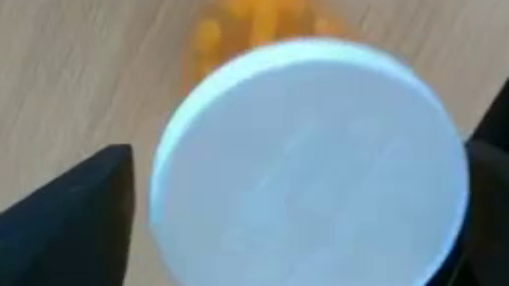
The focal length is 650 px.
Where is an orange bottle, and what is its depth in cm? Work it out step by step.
Position in the image: (314, 192)
Edges: (183, 96), (429, 278)
Size in the image = sqrt((429 - 183)^2 + (278 - 96)^2) = 306 px
True size ≈ 4.5 cm
Depth = focal length * true size / size in the image = 650 * 4.5 / 306 = 9.6 cm
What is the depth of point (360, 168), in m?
0.088
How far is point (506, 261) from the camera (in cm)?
8.9
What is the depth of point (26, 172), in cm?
16.3
